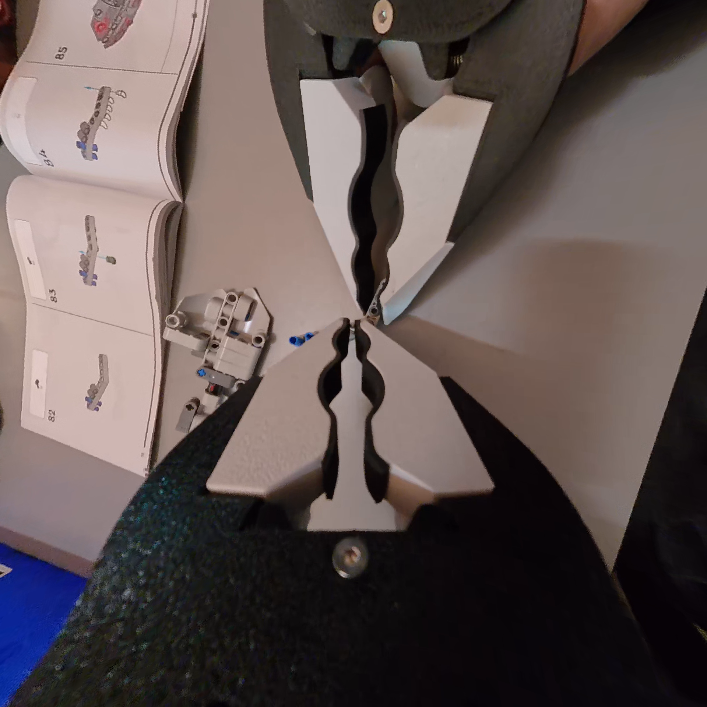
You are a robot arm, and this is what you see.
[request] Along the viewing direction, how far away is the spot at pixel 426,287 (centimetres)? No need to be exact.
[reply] Estimated at 17 cm.
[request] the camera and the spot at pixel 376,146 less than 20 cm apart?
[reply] yes
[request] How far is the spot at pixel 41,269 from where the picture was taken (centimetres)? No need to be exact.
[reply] Approximately 21 cm.
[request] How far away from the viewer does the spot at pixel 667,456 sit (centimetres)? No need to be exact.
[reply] Somewhere near 17 cm.
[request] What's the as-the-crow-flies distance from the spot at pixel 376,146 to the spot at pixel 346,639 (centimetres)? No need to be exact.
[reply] Close to 13 cm.
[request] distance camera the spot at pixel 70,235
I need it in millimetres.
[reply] Roughly 195 mm from the viewpoint.
